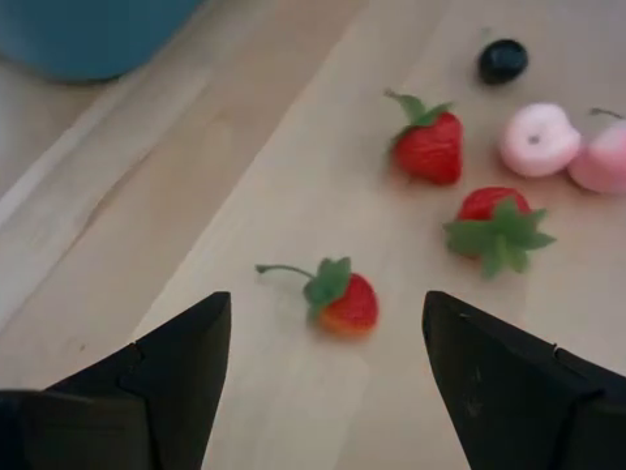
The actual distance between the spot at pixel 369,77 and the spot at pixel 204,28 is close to 4.1in.
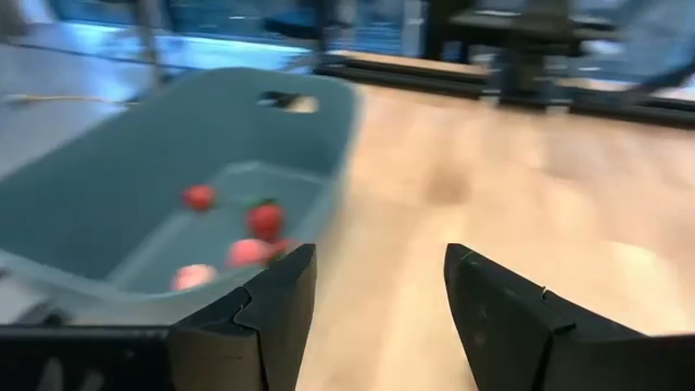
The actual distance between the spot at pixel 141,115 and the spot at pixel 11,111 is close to 128.1in.
